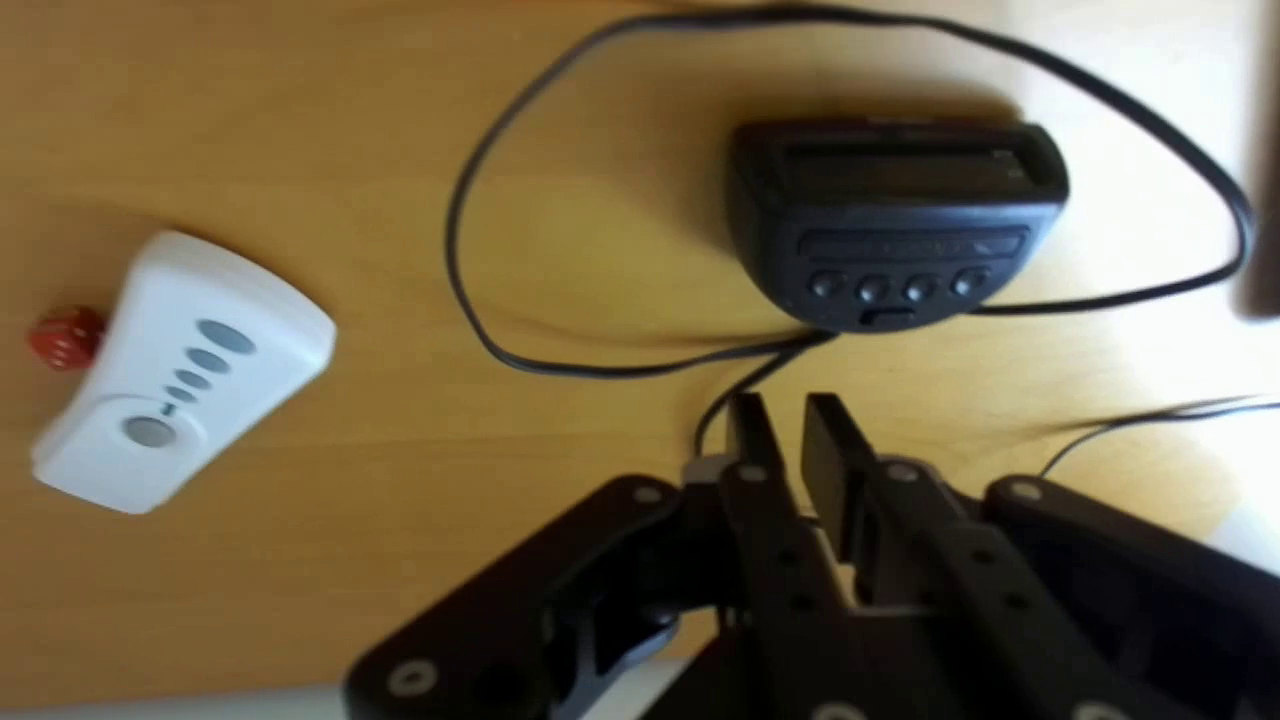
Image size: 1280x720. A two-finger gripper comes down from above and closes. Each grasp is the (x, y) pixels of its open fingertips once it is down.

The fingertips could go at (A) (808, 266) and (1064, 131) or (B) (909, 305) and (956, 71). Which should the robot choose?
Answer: B

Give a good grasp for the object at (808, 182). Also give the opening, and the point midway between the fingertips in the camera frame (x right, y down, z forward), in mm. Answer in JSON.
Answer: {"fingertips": [[762, 315], [801, 71]], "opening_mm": 87, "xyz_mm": [43, -48, 233]}

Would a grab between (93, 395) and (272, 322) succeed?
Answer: No

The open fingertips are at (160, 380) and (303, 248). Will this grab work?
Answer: No

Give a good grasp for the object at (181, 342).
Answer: [[68, 330], [272, 418]]

